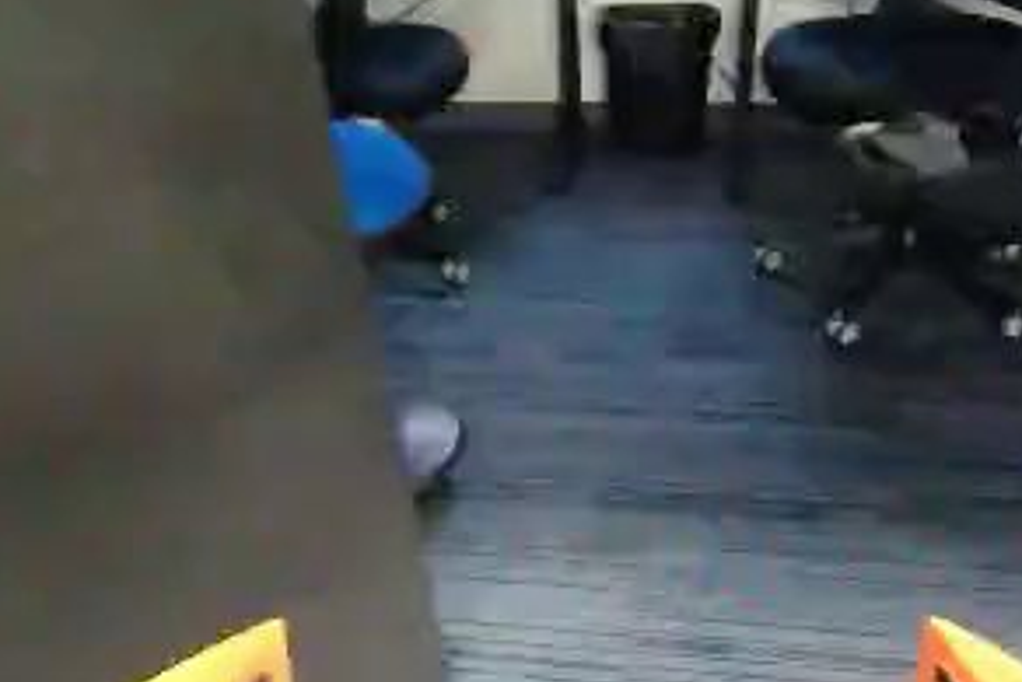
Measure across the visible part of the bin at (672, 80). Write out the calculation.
Real size ≈ 31.6 cm
Edges: (607, 80), (708, 80)
Size in pixels = 708 - 607 = 101 px
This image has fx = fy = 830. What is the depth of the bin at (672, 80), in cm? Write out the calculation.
Depth = focal length · real size / size in pixels = 830 · 31.6 / 101 = 259.7 cm
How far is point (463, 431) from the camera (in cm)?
150.0
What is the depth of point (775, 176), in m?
2.503
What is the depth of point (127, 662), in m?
0.329
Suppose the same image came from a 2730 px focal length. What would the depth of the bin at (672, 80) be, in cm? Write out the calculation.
Depth = focal length · real size / size in pixels = 2730 · 31.6 / 101 = 854.1 cm
